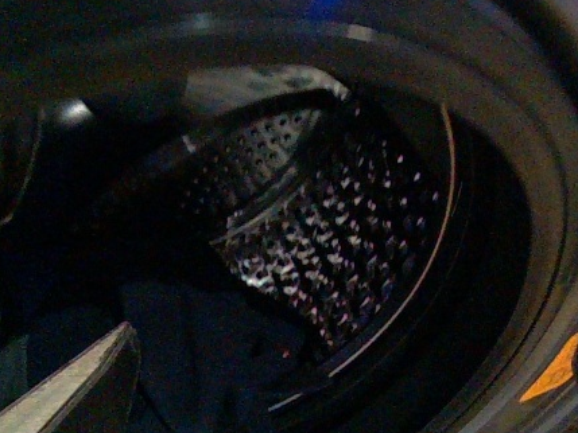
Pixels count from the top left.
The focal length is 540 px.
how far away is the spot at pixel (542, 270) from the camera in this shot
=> I'd say 250 mm.
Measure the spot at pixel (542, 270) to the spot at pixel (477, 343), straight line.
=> Roughly 96 mm in a straight line.
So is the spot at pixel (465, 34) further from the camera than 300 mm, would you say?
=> No.
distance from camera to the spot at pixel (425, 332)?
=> 380 mm.
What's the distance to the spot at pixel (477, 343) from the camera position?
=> 329 mm, roughly.
